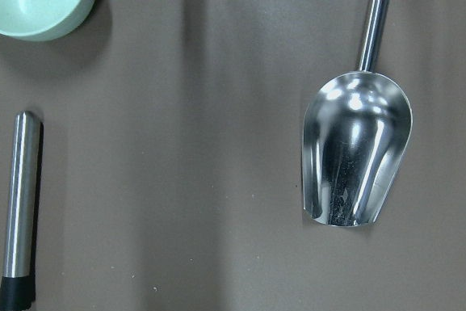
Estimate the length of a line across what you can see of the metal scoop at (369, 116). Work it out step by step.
Physical size: about 9.0 cm
Edge pixels: (315, 97), (410, 131)
Apparent size = sqrt((410 - 315)^2 + (131 - 97)^2) = 101 px
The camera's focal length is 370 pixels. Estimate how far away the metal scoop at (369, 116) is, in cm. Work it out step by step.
Depth = focal length * physical size / apparent size = 370 * 9.0 / 101 = 33.0 cm
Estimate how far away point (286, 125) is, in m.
0.382
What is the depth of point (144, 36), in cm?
39.5
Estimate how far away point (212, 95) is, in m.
0.388
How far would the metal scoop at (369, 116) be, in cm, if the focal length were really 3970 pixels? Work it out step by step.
Depth = focal length * physical size / apparent size = 3970 * 9.0 / 101 = 353.8 cm
